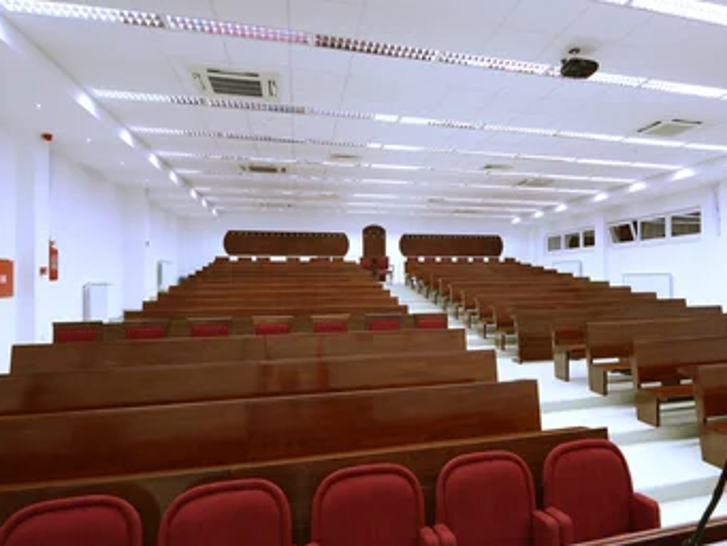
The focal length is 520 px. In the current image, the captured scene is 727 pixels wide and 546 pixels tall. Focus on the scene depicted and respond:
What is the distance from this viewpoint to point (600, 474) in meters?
2.03

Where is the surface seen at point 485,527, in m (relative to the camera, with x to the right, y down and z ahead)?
(0.48, 0.98, 1.97)

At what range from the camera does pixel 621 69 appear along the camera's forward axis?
184 inches

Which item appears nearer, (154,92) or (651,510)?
(651,510)

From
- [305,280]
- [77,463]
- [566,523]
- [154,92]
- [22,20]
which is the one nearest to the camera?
[566,523]

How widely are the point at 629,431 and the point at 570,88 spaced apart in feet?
11.9

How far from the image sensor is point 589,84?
16.8ft

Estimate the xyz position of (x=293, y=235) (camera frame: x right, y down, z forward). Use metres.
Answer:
(-2.12, -1.24, 18.12)

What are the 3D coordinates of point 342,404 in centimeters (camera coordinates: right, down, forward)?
(-8, 64, 262)

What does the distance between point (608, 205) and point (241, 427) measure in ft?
39.7

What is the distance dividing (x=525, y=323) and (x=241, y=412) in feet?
12.9

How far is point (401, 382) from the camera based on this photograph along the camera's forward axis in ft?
10.9

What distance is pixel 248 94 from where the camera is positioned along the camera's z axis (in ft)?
19.5

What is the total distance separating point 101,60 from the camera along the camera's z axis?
527 cm

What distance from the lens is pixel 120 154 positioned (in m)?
8.41

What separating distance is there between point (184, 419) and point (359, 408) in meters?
0.77

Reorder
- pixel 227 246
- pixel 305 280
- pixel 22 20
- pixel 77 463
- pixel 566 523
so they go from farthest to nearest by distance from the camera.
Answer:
pixel 227 246 → pixel 305 280 → pixel 22 20 → pixel 77 463 → pixel 566 523

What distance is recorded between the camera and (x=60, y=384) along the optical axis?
3.23 metres

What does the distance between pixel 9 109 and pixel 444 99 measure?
14.8ft

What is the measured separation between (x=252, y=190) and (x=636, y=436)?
1065 centimetres

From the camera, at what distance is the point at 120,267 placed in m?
11.0

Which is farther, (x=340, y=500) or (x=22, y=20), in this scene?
(x=22, y=20)
